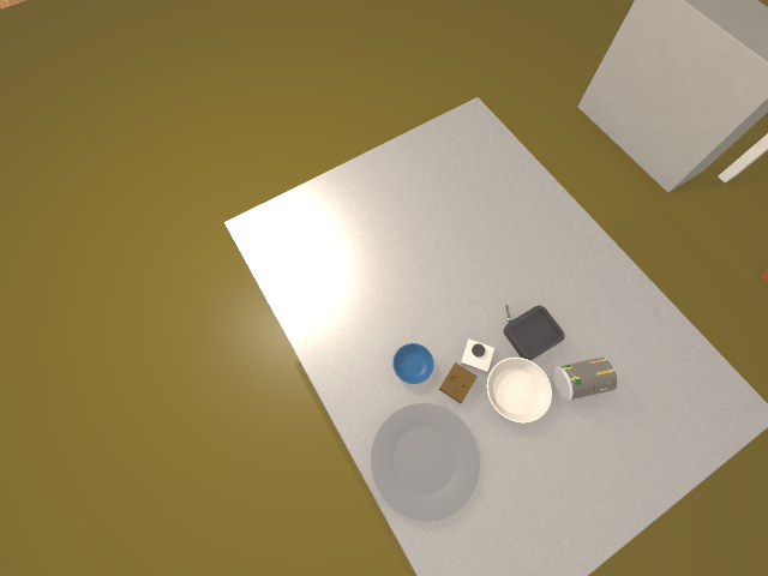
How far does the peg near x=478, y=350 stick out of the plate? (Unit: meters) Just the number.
0.006
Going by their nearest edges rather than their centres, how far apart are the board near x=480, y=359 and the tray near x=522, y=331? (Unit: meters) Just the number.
0.044
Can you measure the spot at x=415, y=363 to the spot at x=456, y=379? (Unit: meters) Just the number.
0.100
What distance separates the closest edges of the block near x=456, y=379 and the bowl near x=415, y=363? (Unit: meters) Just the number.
0.031
